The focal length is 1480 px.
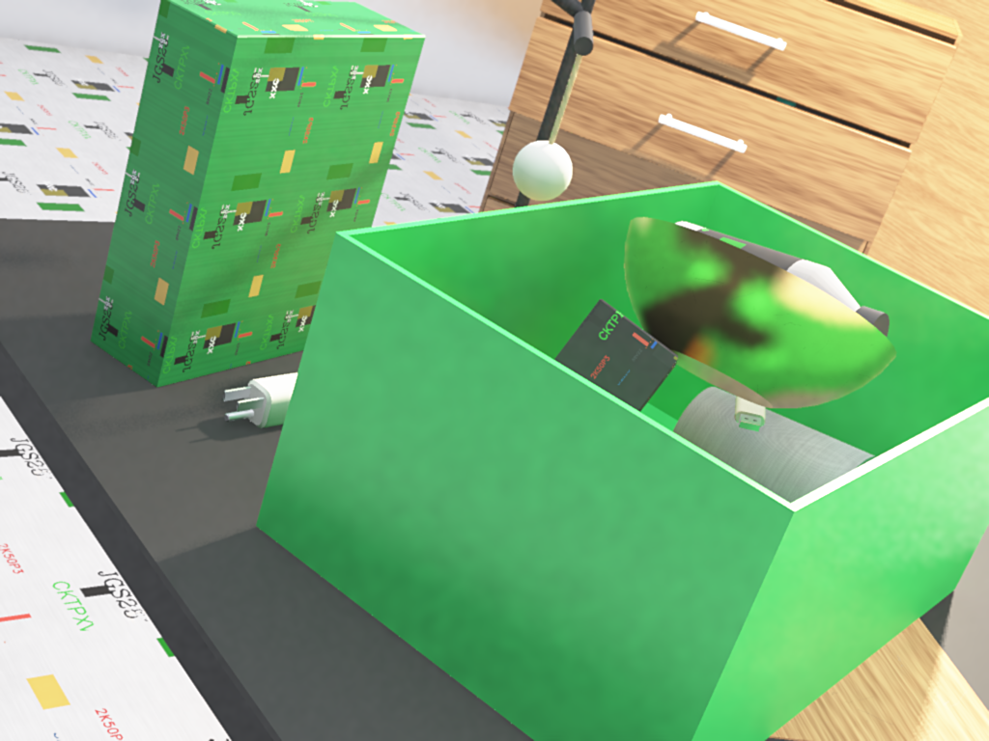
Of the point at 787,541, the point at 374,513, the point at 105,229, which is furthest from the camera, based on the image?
the point at 105,229

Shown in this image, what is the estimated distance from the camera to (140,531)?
29.20 inches

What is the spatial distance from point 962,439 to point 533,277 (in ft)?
0.85

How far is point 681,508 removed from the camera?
616 millimetres

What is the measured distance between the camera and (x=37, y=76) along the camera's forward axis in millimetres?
3254

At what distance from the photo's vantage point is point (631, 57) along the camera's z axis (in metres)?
2.20

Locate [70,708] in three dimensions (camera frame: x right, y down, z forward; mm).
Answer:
(-436, 348, 1522)

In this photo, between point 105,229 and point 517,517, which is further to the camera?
point 105,229

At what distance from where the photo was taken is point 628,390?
685 millimetres

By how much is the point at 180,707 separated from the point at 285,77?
930 millimetres

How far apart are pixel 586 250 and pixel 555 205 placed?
2.34 inches

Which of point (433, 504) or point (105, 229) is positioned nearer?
point (433, 504)

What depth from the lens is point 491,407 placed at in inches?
26.29

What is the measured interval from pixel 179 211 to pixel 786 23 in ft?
4.89

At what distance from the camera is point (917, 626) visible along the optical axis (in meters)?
0.89

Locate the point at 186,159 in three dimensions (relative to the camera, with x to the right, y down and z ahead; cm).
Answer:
(-17.2, -11.8, 82.7)

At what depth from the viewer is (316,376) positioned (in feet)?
2.40
